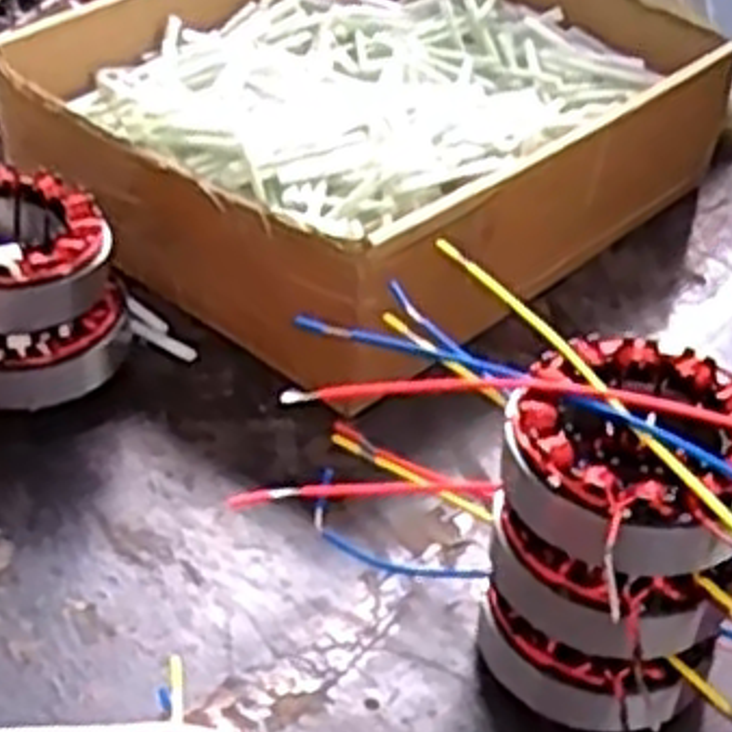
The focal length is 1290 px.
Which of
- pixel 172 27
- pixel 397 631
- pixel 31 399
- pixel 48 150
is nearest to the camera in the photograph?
pixel 397 631

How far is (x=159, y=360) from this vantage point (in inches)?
23.43

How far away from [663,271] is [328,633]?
30.5 cm

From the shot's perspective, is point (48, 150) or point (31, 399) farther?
point (48, 150)

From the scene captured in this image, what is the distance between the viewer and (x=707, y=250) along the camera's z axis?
27.79 inches

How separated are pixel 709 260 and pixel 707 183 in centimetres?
8.5

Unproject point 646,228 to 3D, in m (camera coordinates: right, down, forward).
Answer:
(0.156, -0.076, 0.717)

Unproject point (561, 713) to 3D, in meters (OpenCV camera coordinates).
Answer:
(0.068, 0.122, 0.441)

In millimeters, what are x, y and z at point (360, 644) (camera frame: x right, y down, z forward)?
(-2, 105, 481)

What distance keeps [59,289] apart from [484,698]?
0.23 meters

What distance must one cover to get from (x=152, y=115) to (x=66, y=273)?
0.13 metres

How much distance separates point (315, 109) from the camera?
2.077ft

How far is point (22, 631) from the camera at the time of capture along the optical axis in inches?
18.91

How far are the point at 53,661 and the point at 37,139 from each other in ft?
0.85

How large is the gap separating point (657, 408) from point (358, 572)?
0.15 metres

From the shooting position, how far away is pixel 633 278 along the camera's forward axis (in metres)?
0.67

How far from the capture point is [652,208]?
0.71m

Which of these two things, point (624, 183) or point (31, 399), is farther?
point (624, 183)

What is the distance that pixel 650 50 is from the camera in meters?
0.71

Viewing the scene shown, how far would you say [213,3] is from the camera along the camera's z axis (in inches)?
28.23

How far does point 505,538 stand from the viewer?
1.445ft

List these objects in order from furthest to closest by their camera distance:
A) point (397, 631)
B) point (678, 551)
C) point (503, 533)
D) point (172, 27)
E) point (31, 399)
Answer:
point (172, 27) > point (31, 399) > point (397, 631) > point (503, 533) > point (678, 551)

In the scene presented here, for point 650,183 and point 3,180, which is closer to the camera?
point 3,180
